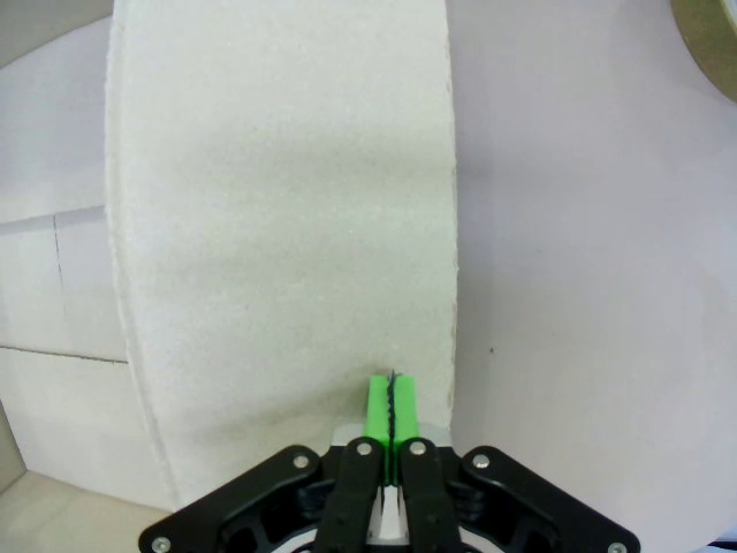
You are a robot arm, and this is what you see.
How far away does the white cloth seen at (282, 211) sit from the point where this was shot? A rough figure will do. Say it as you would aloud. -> Fifteen centimetres.
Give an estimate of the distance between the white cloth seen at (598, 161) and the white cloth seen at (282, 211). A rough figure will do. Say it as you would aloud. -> Seventeen centimetres.
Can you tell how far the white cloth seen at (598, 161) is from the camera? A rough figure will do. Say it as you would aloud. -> Nineteen centimetres.
